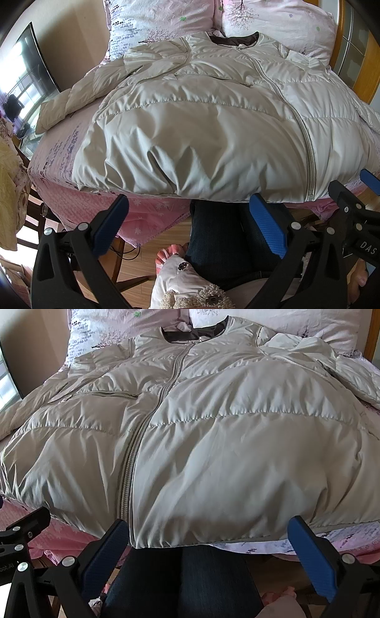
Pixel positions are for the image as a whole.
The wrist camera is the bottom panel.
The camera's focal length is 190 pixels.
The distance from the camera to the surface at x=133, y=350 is 42.4 centimetres.
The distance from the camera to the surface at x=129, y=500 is 13.5 centimetres.
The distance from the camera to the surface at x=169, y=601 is 28.0 centimetres.
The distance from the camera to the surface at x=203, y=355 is 27.6 centimetres.
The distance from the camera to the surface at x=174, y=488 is 12.2 centimetres.
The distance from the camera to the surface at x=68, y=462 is 14.3 centimetres.
